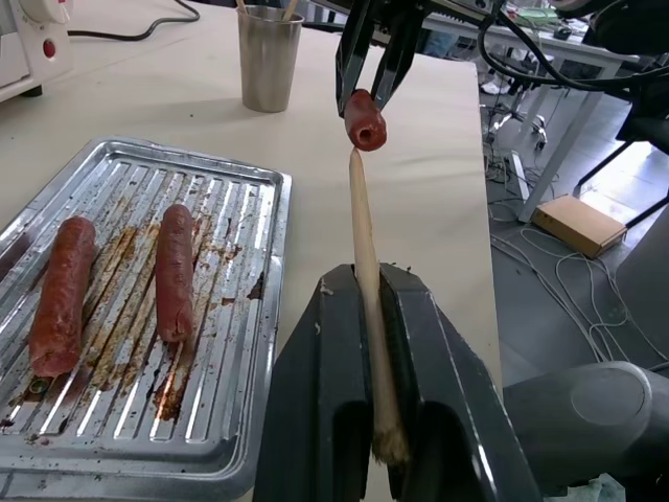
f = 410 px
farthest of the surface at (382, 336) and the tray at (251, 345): the tray at (251, 345)
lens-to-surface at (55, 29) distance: 12.8 in
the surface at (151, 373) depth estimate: 6.7 in
